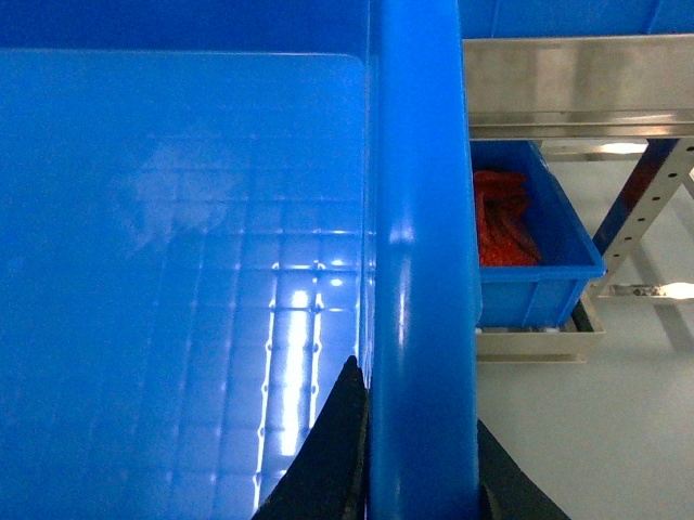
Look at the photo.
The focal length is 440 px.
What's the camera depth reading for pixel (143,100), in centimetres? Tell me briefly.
27 cm from the camera.
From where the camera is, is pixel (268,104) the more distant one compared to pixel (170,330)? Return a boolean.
True
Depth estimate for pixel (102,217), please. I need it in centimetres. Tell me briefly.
The camera is 25 cm from pixel (102,217).
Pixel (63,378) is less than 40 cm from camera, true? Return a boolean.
True
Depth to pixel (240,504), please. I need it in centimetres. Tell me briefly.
20 cm or so.
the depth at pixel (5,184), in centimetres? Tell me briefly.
25 cm.
